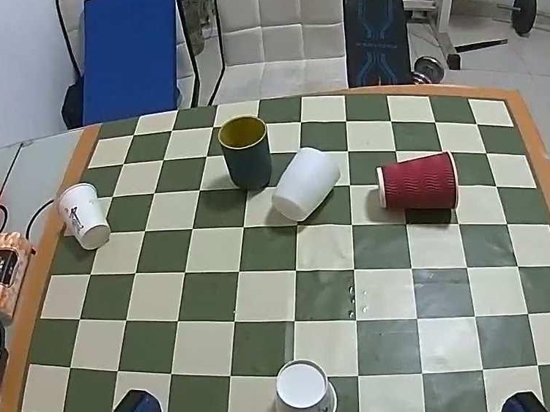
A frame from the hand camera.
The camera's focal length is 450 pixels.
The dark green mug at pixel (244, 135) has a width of 7cm.
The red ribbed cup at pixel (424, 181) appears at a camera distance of 63cm.
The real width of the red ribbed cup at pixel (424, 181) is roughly 7cm.
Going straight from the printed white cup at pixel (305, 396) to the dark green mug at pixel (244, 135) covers 41cm.
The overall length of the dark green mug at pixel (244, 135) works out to 12cm.
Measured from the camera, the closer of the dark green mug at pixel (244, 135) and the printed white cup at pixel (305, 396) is the printed white cup.
